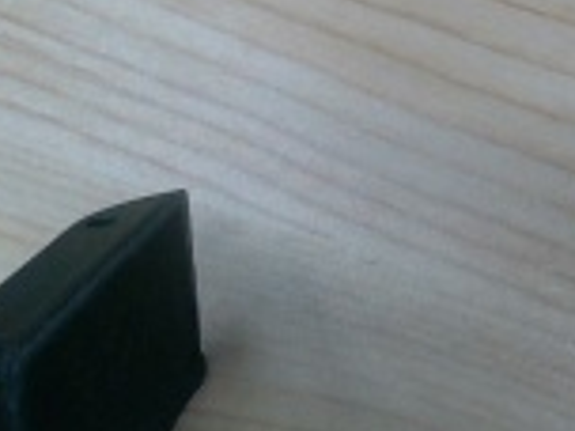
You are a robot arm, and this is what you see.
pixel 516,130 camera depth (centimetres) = 11.3
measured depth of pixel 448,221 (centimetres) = 10.8
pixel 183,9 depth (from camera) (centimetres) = 13.3
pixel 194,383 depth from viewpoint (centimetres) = 10.2
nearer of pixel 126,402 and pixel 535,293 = pixel 126,402
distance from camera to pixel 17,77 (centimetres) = 13.2
